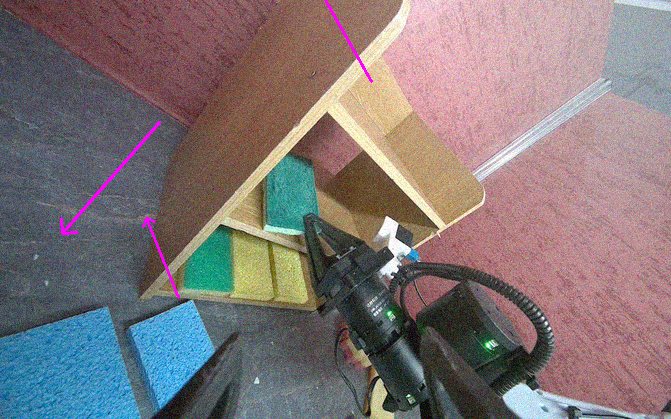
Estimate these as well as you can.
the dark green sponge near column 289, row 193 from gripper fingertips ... 25.2 centimetres
